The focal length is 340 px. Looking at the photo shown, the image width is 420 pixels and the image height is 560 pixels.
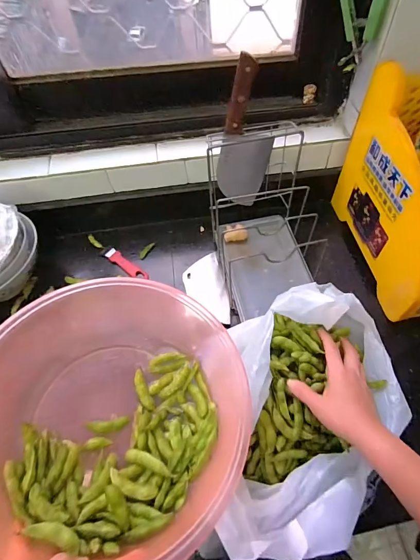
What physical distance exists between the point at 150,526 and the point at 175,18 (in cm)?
78.0

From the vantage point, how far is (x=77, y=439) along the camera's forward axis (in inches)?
16.76

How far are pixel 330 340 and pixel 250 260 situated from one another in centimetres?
26.8

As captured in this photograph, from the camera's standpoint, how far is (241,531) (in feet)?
1.19

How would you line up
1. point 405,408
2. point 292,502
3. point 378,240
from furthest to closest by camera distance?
point 378,240
point 405,408
point 292,502

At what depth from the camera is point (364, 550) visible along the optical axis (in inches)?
43.89

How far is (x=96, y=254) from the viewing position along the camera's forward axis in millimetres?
737

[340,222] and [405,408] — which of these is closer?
[405,408]

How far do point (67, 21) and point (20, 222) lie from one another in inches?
14.83

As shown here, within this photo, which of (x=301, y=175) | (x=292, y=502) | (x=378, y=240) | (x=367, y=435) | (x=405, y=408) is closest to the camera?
(x=367, y=435)

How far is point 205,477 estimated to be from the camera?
374 mm

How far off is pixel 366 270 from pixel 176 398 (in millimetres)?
462

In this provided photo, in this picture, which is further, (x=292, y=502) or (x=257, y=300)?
(x=257, y=300)

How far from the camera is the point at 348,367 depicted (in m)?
0.44

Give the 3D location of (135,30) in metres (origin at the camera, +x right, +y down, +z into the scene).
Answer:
(-0.145, -0.488, 0.621)

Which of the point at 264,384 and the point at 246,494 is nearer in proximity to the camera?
the point at 246,494

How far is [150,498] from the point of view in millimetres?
373

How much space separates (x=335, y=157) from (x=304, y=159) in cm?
6.6

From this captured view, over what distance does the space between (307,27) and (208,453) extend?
0.69 metres

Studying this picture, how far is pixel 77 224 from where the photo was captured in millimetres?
726

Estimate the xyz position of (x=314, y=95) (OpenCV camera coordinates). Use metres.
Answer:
(0.217, -0.382, 0.641)

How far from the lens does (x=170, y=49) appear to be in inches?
25.52

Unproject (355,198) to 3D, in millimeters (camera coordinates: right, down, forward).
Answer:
(300, -169, 652)
